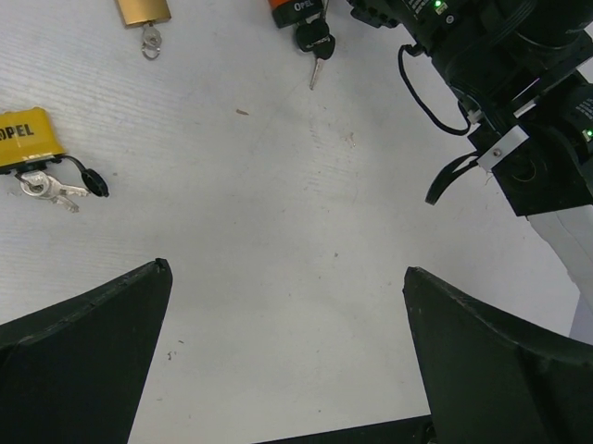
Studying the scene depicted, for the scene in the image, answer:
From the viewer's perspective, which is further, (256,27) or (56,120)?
(256,27)

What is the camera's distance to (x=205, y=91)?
1.163 ft

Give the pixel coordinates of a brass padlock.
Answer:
[142,12]

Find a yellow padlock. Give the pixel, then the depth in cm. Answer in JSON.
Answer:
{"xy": [18, 139], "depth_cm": 27.3}

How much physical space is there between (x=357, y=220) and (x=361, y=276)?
0.226ft

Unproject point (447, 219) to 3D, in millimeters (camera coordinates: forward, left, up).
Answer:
(530, -201, 3)

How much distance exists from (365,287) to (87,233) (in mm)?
305

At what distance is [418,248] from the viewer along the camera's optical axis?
1.681ft

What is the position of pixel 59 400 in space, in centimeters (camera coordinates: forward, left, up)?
(8.4, 5.0, -3.8)

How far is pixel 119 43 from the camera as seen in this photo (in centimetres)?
31.7

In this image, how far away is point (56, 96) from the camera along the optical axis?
30.3 centimetres

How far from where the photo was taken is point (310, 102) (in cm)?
40.6

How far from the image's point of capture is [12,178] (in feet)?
0.975

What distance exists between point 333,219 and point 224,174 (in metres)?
0.133

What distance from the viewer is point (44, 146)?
0.916 feet

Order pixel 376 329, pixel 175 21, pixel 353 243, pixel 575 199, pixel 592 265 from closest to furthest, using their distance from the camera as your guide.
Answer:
pixel 575 199 < pixel 592 265 < pixel 175 21 < pixel 353 243 < pixel 376 329

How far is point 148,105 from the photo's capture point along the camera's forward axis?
1.098 ft

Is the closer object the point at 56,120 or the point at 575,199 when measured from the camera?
the point at 575,199

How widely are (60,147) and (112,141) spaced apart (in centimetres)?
4.5
